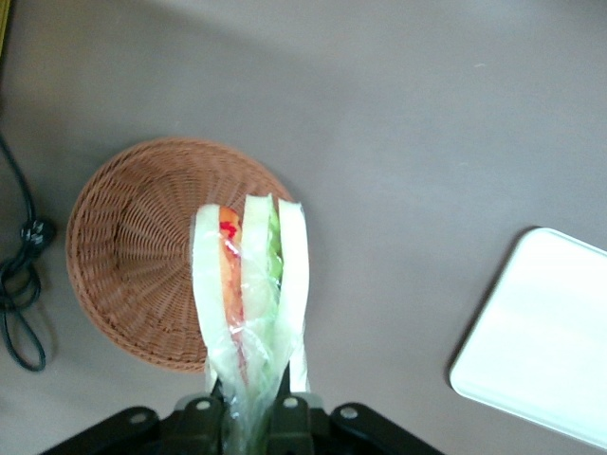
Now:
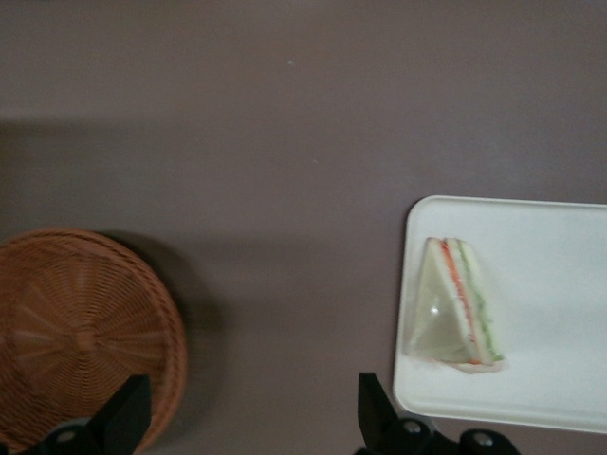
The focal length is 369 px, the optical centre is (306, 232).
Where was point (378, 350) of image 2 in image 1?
[449, 337]
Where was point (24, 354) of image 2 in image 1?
[128, 249]
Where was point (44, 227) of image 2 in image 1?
[181, 130]
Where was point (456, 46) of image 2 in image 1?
out of view
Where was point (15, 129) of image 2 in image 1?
[181, 18]
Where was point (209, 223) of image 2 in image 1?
[348, 184]
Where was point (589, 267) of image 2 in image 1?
out of view
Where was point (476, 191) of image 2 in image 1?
[578, 235]
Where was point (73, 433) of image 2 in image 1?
on the gripper
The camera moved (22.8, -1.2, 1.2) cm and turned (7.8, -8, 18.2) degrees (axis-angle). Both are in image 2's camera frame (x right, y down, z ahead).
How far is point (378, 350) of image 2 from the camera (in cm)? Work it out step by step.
Match in image 1: (449, 337)
Lens distortion: small
Corrected for the turn = (449, 337) rotated by (-7.8, 8, -18.2) degrees = (557, 337)
Parallax in x = 557 − 378 = 179 px
Pixels from centre = 557 − 306 = 251 px
Depth = (focal length × move right − pixels from centre × move ahead) ÷ parallax = (369 × 22.8 − 251 × 1.2) ÷ 179 = (8413.2 − 301.2) ÷ 179 = 8112 ÷ 179 = 45.3 cm
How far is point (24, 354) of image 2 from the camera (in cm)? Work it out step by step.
Match in image 1: (128, 249)
Lens distortion: small
Corrected for the turn = (128, 249) rotated by (-7.8, 8, -18.2) degrees = (205, 343)
Parallax in x = 205 − 24 = 181 px
Pixels from centre = 205 − 306 = -101 px
Depth = (focal length × move right − pixels from centre × move ahead) ÷ parallax = (369 × 22.8 − (-101) × 1.2) ÷ 181 = (8413.2 − (-121.2)) ÷ 181 = 8534.4 ÷ 181 = 47.2 cm
